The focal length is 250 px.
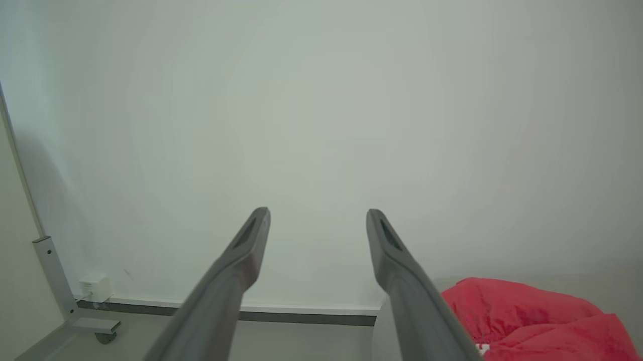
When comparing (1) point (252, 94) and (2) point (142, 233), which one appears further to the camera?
(2) point (142, 233)

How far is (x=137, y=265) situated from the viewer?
868 mm

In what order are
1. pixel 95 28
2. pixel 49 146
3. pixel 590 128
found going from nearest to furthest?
pixel 590 128
pixel 95 28
pixel 49 146

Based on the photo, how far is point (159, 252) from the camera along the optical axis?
83.8 centimetres

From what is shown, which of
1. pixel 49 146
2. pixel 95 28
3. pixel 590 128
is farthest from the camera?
pixel 49 146

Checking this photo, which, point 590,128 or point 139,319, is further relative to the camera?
point 139,319

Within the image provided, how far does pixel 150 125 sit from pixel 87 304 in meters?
0.772

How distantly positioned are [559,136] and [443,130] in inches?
11.30

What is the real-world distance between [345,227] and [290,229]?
6.61 inches

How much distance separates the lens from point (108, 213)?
2.695ft

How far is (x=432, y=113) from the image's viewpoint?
61.2cm

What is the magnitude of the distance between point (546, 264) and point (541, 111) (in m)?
0.437

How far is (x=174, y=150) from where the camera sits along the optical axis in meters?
0.727

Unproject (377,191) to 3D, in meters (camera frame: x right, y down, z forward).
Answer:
(0.159, -0.023, 0.688)

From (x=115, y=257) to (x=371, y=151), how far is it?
0.963 metres

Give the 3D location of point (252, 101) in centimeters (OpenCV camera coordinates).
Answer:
(-18.0, -26.5, 65.9)

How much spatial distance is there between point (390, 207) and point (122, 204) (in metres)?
0.860

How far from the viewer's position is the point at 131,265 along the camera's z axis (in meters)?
0.871

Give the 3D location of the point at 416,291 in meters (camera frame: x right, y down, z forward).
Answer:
(0.029, 0.027, 0.073)

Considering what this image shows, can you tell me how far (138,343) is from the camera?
787mm

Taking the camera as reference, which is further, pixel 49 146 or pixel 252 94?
pixel 49 146

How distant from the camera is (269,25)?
23.61 inches

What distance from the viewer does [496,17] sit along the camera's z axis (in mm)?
533
